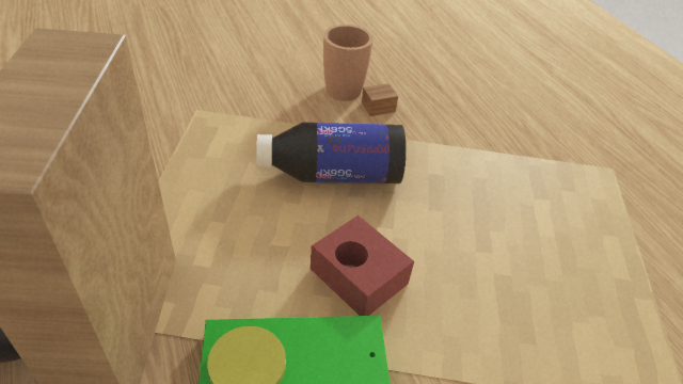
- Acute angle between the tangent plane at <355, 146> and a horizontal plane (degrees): 36 deg
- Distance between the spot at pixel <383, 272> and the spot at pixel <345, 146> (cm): 12.4 centimetres
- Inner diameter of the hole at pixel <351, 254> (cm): 2.5 centimetres
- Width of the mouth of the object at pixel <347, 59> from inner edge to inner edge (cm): 4.4 centimetres
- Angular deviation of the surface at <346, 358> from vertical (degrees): 90 deg
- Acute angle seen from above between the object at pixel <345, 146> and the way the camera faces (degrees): 83 deg
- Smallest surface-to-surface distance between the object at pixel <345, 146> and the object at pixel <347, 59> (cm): 8.8 centimetres
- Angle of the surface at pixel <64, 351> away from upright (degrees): 0 deg
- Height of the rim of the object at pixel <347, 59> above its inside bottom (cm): 6.6 centimetres
